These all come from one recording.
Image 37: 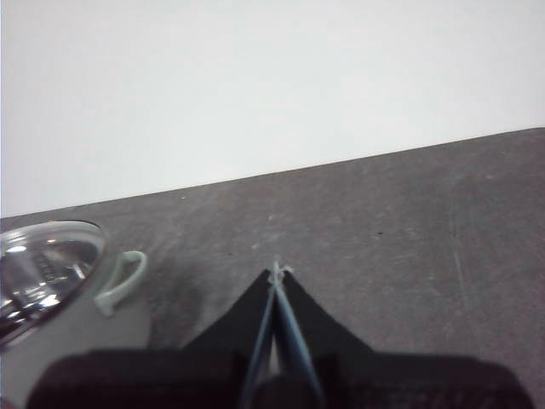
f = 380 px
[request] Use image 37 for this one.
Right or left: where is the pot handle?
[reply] left
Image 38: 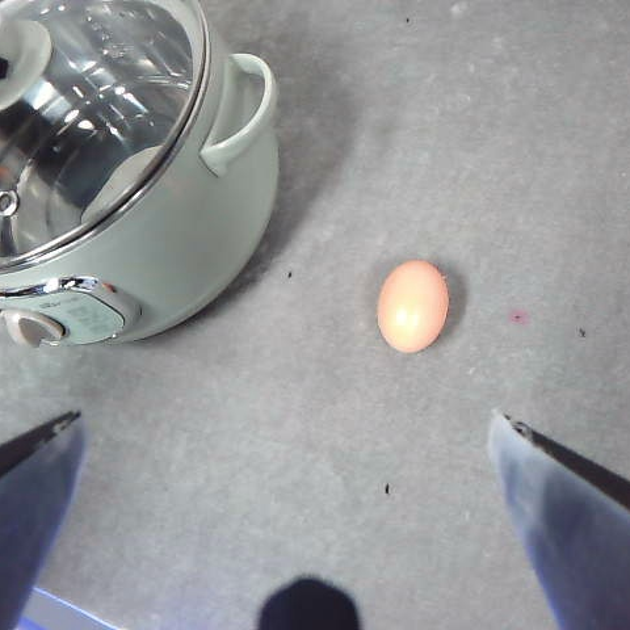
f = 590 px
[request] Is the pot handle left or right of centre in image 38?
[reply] left
